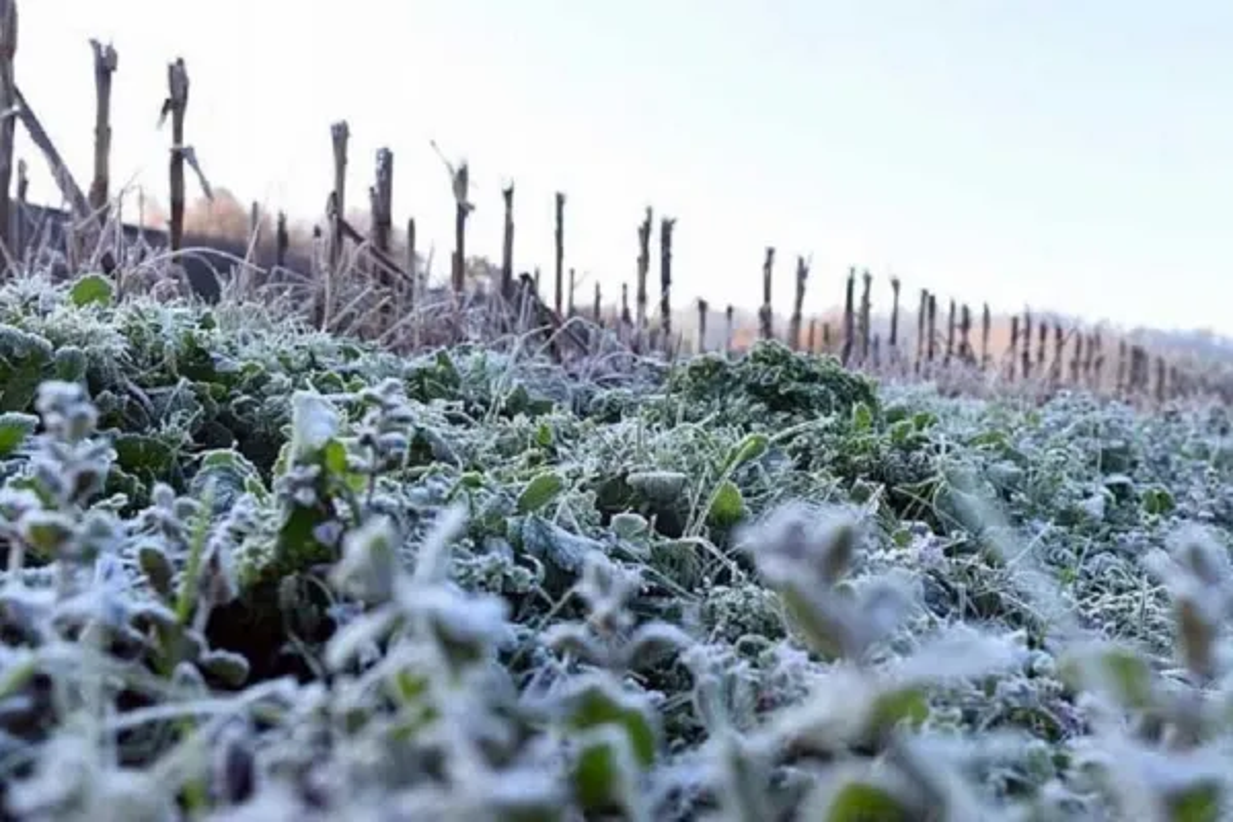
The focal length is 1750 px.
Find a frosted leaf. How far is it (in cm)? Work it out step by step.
Position in the image: (368, 562)
Edges: (360, 599), (383, 516)
Size in pixels = sqrt((383 - 360)**2 + (599 - 516)**2) = 86 px
Real size ~ 2.0 cm
Distance from the camera = focal length * real size / size in pixels = 1750 * 2.0 / 86 = 40.7 cm
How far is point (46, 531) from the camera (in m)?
0.458
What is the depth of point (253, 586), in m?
0.569
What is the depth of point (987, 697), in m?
0.593
